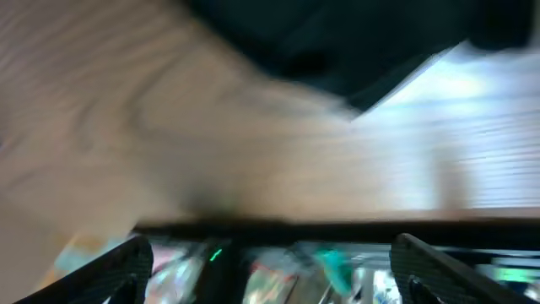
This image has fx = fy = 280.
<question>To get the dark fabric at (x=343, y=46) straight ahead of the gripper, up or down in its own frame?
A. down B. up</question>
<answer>B</answer>
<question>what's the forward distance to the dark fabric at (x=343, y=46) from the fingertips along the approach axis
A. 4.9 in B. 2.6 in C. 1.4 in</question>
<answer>B</answer>
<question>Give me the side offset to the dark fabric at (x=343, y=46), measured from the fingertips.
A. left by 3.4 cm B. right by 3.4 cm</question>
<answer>B</answer>
